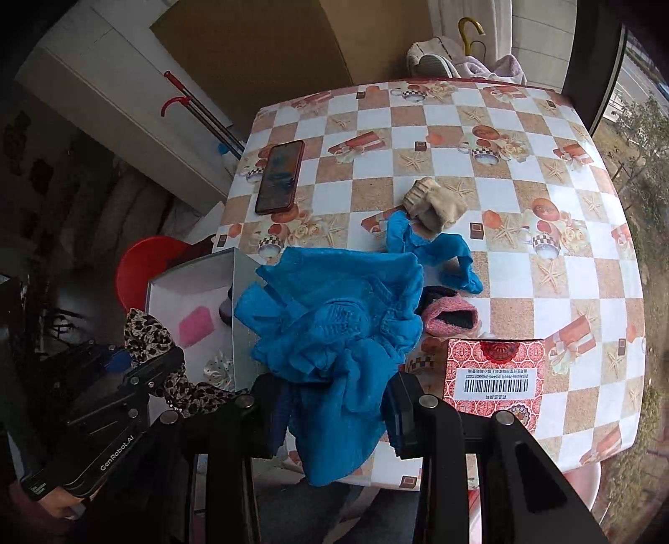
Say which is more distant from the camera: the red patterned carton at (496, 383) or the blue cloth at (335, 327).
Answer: red patterned carton
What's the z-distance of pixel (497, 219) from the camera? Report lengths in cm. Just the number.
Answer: 30
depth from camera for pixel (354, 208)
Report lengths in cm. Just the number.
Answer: 37
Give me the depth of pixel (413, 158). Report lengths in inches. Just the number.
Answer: 14
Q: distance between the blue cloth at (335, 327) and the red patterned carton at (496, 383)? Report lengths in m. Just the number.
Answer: 0.13
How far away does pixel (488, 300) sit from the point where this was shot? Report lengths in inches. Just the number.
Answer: 11
